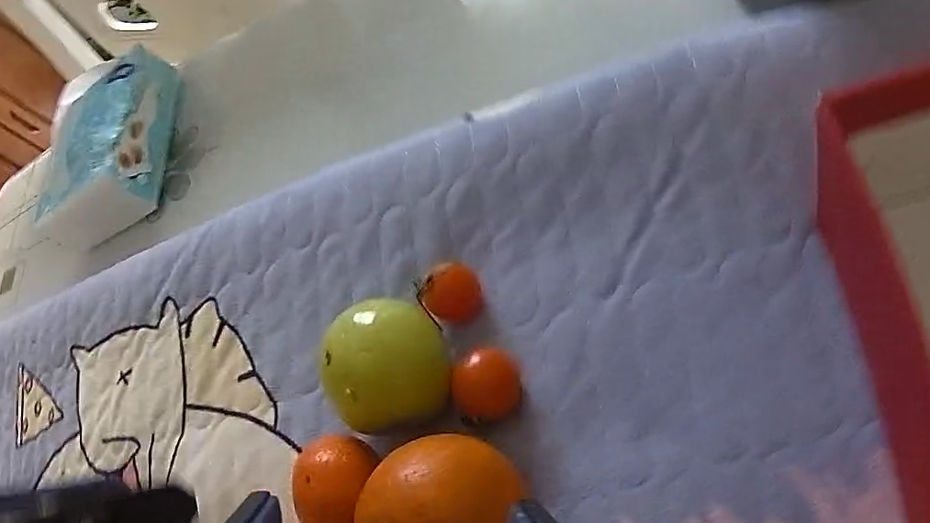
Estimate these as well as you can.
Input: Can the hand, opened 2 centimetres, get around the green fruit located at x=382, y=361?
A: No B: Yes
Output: A
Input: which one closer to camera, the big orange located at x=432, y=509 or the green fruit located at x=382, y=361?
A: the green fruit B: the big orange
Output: B
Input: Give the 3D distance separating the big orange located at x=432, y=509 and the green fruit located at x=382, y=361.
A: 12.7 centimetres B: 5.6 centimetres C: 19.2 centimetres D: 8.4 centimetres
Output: B
